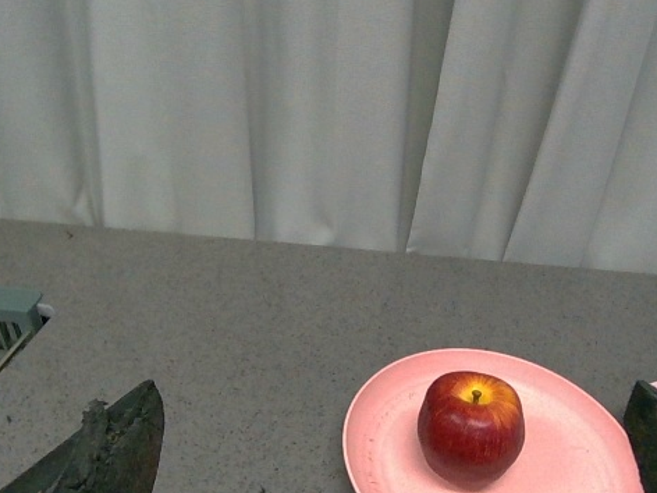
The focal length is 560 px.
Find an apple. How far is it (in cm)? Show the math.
Position in the image: (472, 414)
Edge pixels: (471, 371), (471, 486)
Apparent size = 486 - 371 = 115 px
Real size: about 8.3 cm
Distance = focal length * real size / apparent size = 560 * 8.3 / 115 = 40.4 cm
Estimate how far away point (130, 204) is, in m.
0.74
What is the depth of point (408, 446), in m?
0.45
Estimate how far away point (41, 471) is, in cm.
7.4
